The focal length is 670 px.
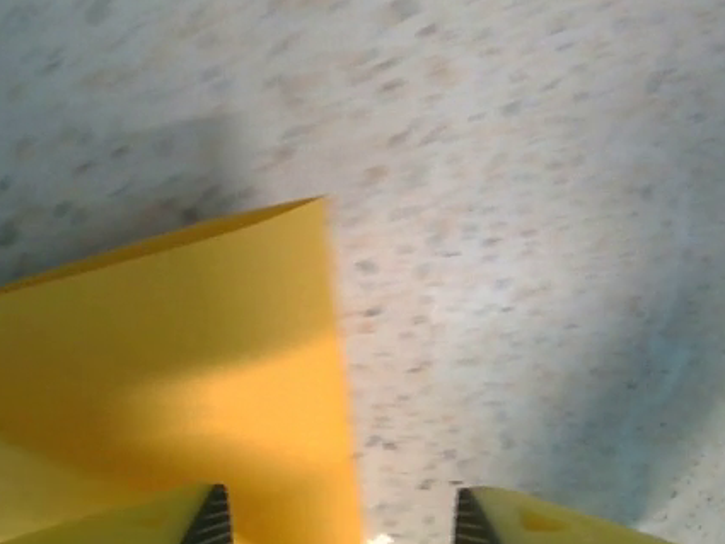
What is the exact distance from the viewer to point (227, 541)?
9.4 cm

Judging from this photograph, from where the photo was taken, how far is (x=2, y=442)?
9.6 cm

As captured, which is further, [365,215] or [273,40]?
[365,215]

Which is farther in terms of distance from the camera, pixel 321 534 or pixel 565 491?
pixel 565 491

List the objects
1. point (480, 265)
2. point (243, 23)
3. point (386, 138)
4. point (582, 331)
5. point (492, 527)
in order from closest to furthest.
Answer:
point (492, 527)
point (243, 23)
point (386, 138)
point (480, 265)
point (582, 331)

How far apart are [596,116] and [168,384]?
0.431 feet

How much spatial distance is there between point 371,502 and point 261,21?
110 mm

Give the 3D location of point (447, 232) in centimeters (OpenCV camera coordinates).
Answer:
(1.9, -0.9, 15.3)

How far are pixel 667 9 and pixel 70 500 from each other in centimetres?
19.2

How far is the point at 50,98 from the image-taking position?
3.65 inches

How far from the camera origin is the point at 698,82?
0.209m

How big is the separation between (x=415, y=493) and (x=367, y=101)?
0.323ft

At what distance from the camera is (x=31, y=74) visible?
0.297 ft

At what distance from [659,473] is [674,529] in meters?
0.045

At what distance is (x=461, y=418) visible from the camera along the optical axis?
17.3 centimetres

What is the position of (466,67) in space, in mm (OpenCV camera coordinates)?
(22, -44, 144)

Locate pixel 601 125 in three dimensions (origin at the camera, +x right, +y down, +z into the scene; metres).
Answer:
(0.064, -0.040, 0.182)

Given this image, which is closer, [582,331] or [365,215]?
[365,215]

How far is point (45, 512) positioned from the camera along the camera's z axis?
0.104 meters

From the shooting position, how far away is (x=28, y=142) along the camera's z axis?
0.092 meters

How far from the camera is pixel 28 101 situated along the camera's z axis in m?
0.091

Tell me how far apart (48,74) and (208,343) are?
0.163 ft

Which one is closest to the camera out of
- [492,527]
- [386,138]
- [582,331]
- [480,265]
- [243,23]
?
[492,527]
